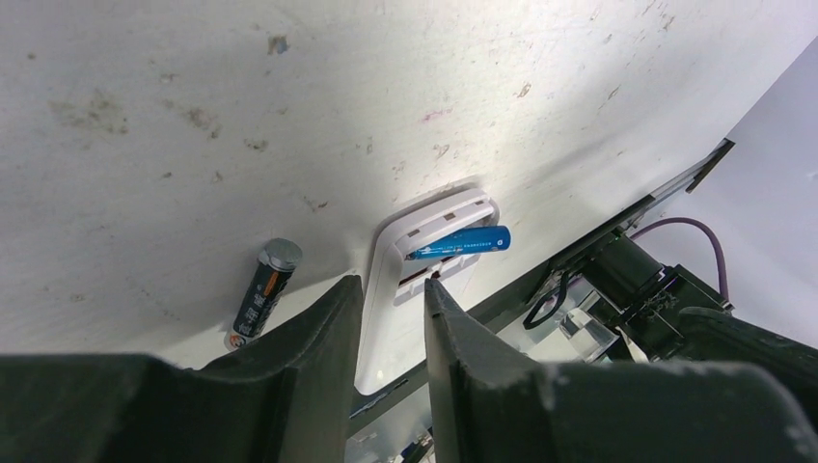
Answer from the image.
Is it wrong to say that the dark battery near (280, 256) sits right of the blue battery near (486, 238) from the camera's point of view?

Yes.

A person facing toward the camera: which side of the blue battery near (486, 238) is the dark battery near (280, 256) on for them, right or left?

Right.

